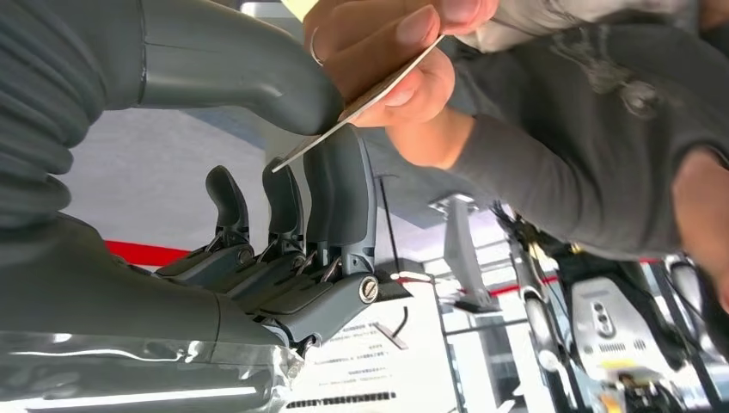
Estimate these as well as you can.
Input: What's the depth to pixel [599, 191], in cm?
Output: 55.8 cm.
